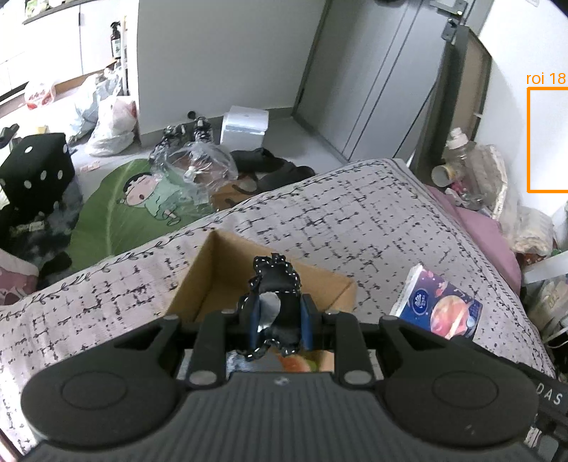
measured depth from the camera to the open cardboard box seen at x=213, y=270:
0.298 metres.
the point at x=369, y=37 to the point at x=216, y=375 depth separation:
0.844 metres.
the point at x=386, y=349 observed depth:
0.080 metres.
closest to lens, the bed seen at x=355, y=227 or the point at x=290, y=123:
The bed seen at x=355, y=227.
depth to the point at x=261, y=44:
1.023 metres.
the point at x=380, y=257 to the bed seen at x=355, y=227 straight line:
0.063 metres.
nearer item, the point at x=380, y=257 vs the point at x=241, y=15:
The point at x=380, y=257.
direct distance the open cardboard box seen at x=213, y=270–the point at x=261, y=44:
1.208 metres.
